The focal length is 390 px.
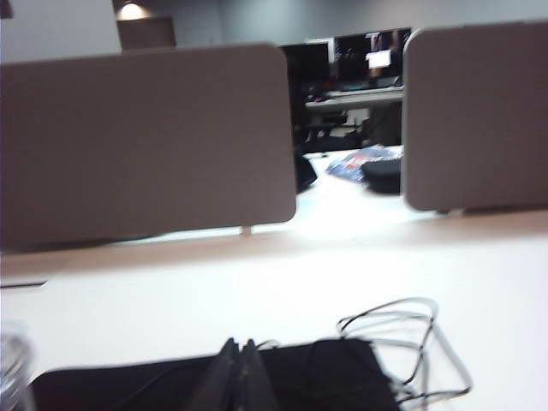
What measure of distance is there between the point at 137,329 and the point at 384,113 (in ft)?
15.876

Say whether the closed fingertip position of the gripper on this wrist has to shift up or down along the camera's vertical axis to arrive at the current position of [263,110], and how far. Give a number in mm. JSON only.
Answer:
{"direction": "up", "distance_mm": 200}

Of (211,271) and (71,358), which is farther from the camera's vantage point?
(211,271)

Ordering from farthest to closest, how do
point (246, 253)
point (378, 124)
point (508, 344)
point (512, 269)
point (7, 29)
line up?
point (378, 124)
point (7, 29)
point (246, 253)
point (512, 269)
point (508, 344)

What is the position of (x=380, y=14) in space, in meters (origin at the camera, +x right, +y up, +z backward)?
(1.290, 2.413, -4.967)

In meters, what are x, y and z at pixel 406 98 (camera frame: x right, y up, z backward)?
(0.225, 0.187, -0.692)

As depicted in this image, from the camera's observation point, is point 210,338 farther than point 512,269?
No

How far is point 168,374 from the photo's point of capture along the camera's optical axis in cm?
41.0

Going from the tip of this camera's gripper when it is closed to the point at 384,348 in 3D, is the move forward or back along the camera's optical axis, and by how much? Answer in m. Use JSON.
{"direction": "forward", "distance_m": 0.333}

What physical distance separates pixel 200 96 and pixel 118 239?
34.5 centimetres

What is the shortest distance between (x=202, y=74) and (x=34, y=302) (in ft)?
1.443

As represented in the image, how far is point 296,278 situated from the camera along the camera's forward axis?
0.594m

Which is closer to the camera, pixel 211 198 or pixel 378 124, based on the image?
pixel 211 198

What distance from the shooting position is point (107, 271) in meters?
0.672

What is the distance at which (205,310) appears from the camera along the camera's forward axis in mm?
531

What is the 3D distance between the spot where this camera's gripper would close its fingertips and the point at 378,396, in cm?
31.7

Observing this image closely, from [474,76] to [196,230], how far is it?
576 millimetres

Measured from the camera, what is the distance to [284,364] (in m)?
0.411

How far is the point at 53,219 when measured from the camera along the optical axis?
2.402 feet

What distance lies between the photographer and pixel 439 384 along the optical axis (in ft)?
1.230

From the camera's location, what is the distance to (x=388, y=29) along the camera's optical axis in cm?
488.1

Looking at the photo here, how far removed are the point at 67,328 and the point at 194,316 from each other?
16.7cm

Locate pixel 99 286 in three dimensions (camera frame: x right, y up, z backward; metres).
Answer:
(-0.283, -0.130, -0.619)

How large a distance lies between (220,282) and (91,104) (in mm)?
373

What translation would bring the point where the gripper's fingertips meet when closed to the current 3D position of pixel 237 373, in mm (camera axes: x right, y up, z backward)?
(-1, -3, 4)

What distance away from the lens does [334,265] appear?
0.628 meters

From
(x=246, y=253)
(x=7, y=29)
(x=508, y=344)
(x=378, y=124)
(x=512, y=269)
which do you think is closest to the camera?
(x=508, y=344)
